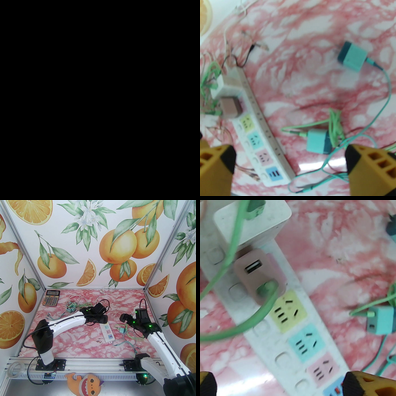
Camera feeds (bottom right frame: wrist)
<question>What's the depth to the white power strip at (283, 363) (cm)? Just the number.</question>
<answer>19.4</answer>
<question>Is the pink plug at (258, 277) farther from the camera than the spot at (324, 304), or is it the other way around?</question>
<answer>spot at (324, 304)</answer>
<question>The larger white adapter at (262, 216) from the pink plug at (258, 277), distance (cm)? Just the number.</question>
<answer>4.4</answer>
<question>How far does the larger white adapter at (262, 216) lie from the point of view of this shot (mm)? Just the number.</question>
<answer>127</answer>
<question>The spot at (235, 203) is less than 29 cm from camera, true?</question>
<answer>yes</answer>
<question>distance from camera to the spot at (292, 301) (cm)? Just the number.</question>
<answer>19.6</answer>
